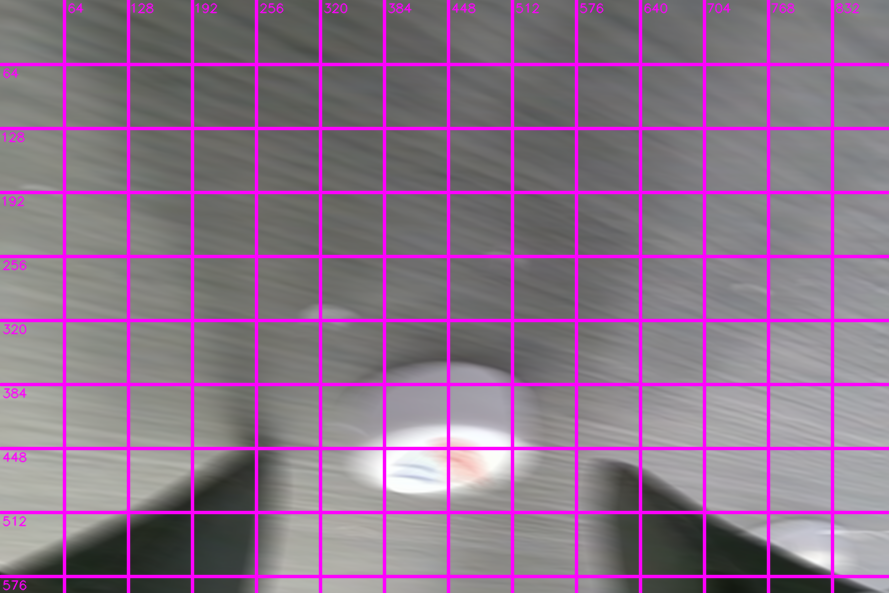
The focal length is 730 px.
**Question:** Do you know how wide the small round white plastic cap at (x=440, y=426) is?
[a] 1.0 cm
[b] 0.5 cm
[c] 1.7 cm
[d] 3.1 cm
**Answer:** d

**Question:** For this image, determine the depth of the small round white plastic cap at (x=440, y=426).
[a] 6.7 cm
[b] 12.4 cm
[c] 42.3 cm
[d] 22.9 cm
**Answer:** b

